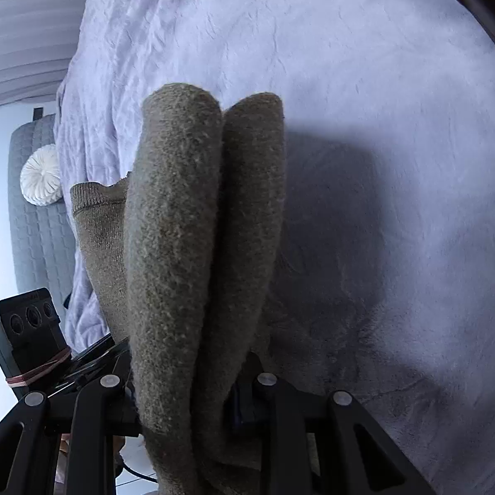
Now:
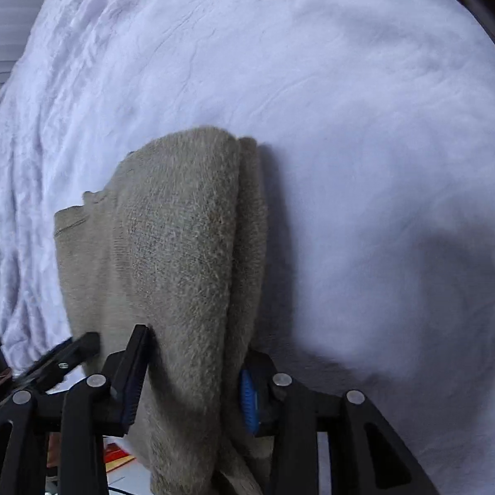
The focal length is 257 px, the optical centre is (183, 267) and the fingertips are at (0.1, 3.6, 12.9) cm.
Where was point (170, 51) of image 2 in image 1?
[248, 29]
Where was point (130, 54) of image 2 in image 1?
[204, 34]
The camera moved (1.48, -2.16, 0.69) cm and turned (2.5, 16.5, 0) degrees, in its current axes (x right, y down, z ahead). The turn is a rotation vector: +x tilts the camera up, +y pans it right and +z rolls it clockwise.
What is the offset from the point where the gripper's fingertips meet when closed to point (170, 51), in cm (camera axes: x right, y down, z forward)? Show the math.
In image 1: (248, 29)
Lens distortion: too large to triangulate
Depth by eye ≈ 14.9 cm
Right of the camera ≈ -1.0 cm
Down from the camera ≈ -17.1 cm
From the fingertips = (right, down, depth) - fingertips = (-1.0, -17.1, 14.9) - (0.1, 3.6, 12.9) = (-1.1, -20.7, 2.0) cm
Would closing now pinch that exact spot? no
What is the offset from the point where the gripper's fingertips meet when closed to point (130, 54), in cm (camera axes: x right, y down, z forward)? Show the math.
In image 1: (204, 34)
Lens distortion: too large to triangulate
Depth by eye ≈ 18.5 cm
Right of the camera ≈ -5.2 cm
Down from the camera ≈ -21.1 cm
From the fingertips = (right, down, depth) - fingertips = (-5.2, -21.1, 18.5) - (0.1, 3.6, 12.9) = (-5.3, -24.7, 5.6) cm
Would closing now pinch that exact spot? no
